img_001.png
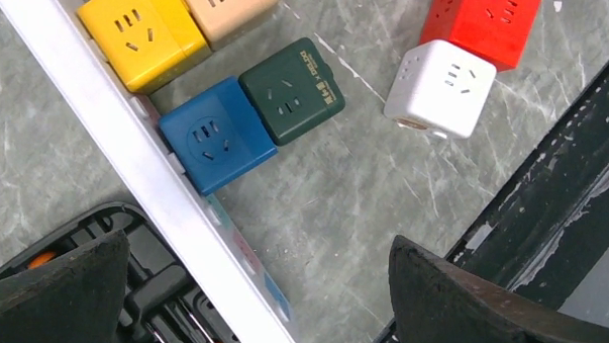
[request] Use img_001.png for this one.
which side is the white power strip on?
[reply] left
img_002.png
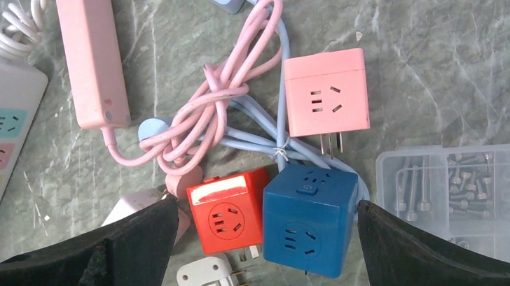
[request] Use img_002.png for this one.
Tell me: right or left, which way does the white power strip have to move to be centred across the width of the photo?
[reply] right
